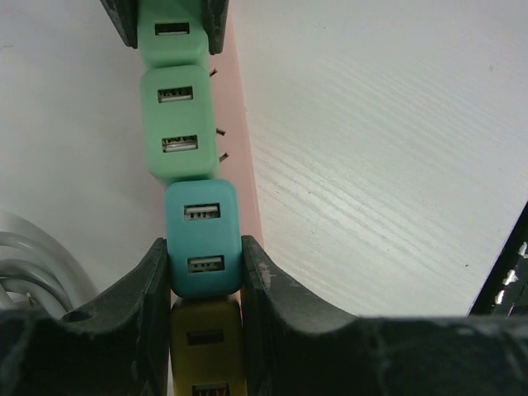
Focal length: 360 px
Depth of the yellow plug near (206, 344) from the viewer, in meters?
Roughly 0.119 m from the viewpoint.
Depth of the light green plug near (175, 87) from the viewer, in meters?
Roughly 0.123 m from the viewpoint.
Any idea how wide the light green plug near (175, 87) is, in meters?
It measures about 0.024 m.
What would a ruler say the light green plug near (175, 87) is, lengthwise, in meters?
I make the light green plug near (175, 87) about 0.040 m.
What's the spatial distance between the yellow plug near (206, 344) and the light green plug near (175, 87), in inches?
I'd say 3.5 in.
